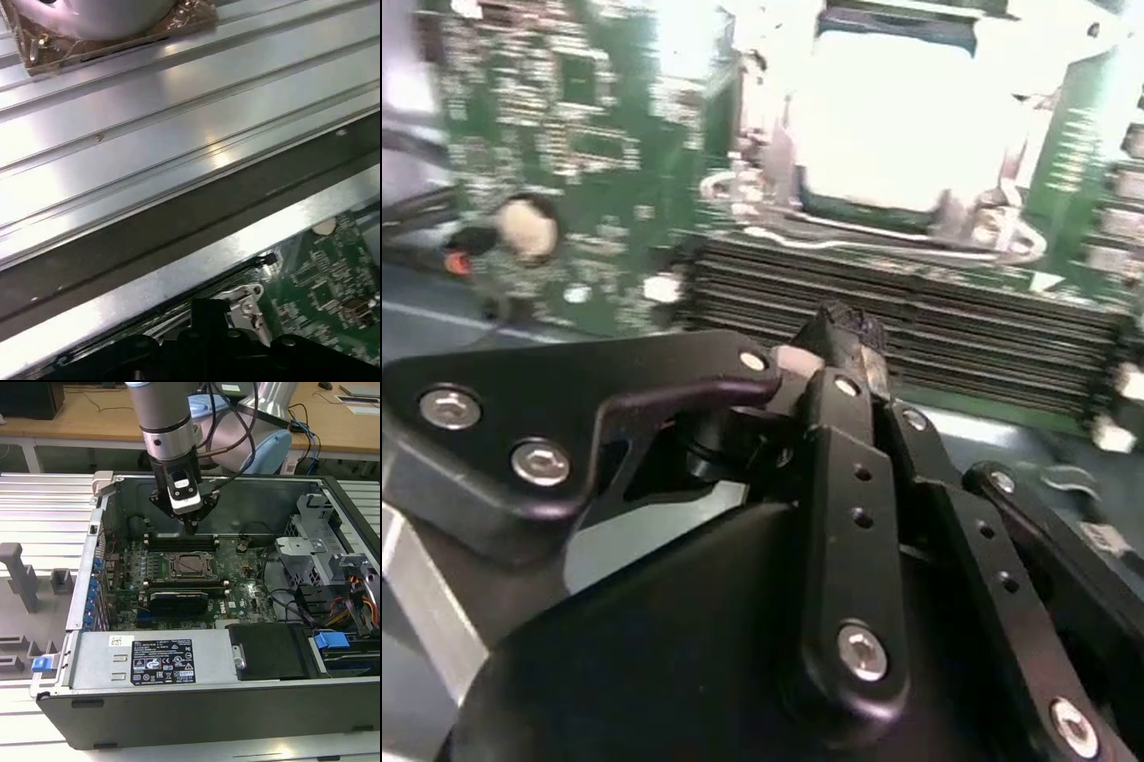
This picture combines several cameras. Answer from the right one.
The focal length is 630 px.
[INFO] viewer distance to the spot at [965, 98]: 15.7 centimetres.
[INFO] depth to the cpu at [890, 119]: 16.4 centimetres.
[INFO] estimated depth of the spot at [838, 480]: 8.6 centimetres.
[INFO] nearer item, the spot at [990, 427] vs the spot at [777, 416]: The spot at [777, 416].
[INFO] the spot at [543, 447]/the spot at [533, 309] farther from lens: The spot at [533, 309].
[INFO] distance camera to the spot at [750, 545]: 8.0 centimetres.
